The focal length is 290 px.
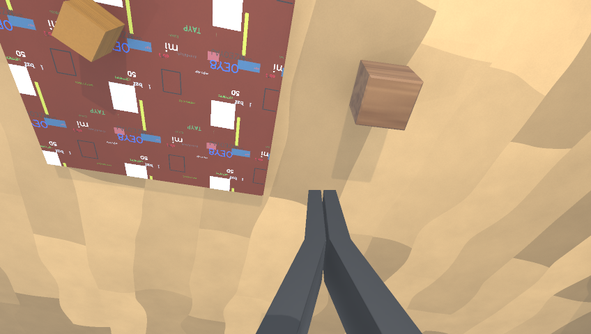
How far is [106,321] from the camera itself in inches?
15.62

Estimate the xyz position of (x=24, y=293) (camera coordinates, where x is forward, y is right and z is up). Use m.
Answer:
(0.358, -0.336, -0.157)

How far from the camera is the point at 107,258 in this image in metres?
0.314

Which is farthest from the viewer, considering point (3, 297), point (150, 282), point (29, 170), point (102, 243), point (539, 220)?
point (3, 297)

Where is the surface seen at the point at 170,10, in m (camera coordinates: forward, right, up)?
(0.162, -0.070, 0.088)

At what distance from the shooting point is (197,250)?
0.303 metres

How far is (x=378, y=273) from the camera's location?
32.3 centimetres

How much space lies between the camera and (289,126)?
0.709 feet

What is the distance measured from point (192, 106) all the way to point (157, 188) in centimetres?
9.8

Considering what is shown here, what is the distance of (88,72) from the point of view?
0.184 m

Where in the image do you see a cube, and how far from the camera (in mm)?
(87, 28), 150 mm

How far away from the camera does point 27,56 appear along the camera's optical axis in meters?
0.179

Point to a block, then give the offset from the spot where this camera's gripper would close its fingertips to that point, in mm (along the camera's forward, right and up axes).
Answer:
(384, 94), offset (57, 42, 59)

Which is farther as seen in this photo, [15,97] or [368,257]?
[368,257]

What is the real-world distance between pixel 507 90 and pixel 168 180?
259mm

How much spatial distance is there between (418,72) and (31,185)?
0.329m

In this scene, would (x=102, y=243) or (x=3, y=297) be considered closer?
(x=102, y=243)

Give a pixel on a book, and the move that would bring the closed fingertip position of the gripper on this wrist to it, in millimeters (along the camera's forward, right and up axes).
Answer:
(157,88), offset (79, -100, 69)

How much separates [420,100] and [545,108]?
0.090m

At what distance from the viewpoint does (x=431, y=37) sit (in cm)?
17.8
